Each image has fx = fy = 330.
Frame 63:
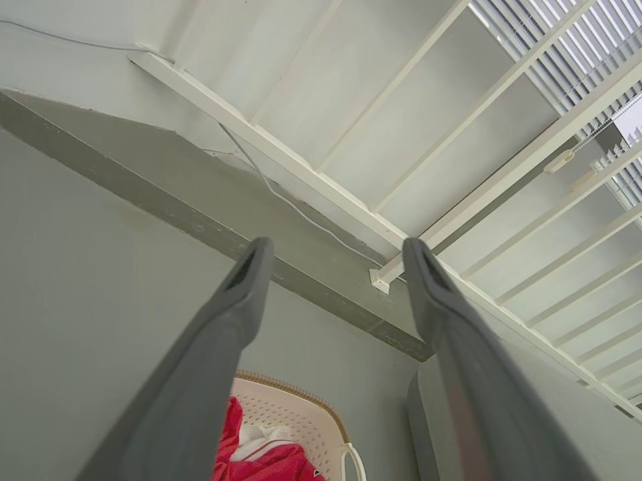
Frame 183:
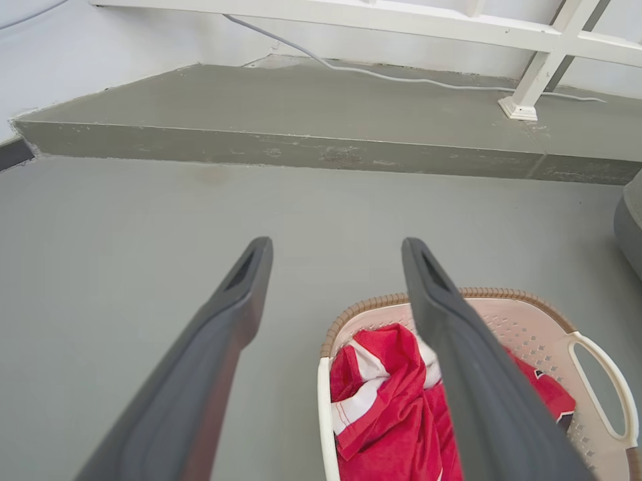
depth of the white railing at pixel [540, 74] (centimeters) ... 65.4
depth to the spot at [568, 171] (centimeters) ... 69.4
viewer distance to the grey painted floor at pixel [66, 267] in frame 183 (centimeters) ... 48.3
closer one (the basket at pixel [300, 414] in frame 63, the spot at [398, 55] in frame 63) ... basket at pixel [300, 414] in frame 63
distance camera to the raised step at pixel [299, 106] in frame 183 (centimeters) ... 66.3
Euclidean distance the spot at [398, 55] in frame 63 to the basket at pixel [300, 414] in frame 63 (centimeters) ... 89.8
